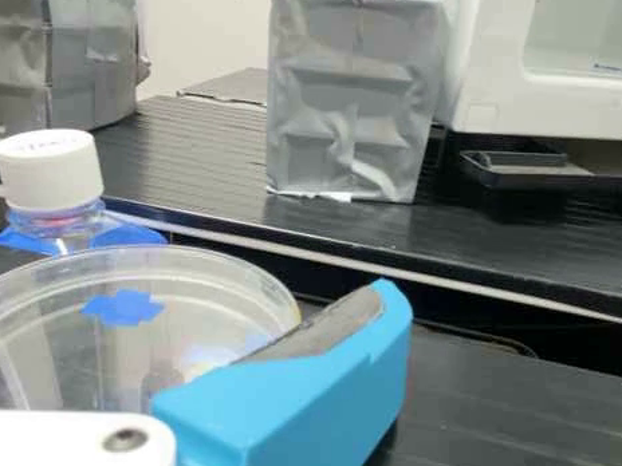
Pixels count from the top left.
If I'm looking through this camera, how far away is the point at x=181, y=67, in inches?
46.2 in.
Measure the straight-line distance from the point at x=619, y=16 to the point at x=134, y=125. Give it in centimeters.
49.9 cm.
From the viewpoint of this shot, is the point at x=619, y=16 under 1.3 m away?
Yes.
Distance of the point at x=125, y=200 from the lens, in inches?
12.4 in.
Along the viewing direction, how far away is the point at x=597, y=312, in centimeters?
25.5 cm.
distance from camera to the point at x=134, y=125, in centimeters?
45.3 cm.
